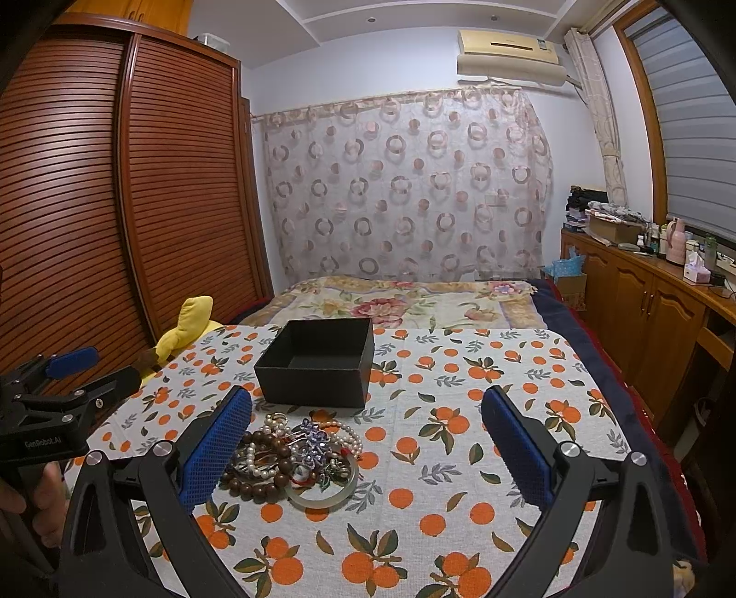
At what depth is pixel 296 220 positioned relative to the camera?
224.9cm

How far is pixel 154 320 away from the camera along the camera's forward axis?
790 millimetres

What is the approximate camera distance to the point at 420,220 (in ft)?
6.766

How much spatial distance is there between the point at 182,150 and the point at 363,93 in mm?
1576

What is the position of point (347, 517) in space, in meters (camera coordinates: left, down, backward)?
(0.016, 0.171, -0.189)

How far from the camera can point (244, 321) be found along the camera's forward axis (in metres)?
1.170

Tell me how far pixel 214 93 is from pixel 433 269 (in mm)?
1929

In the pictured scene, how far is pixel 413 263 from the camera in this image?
7.233 ft

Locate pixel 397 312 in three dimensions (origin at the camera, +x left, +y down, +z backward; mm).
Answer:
(-135, 9, -1240)

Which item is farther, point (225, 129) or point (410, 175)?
point (410, 175)

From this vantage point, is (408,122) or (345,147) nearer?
(408,122)

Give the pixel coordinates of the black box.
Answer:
(318, 364)

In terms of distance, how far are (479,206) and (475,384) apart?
1945 millimetres

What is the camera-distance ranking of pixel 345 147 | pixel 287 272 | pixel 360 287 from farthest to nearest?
pixel 287 272
pixel 345 147
pixel 360 287

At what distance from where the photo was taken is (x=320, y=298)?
1402 millimetres

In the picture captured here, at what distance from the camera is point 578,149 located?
1490 millimetres

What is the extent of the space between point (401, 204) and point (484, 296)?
1.099m

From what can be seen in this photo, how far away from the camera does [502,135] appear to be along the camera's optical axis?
5.388 ft
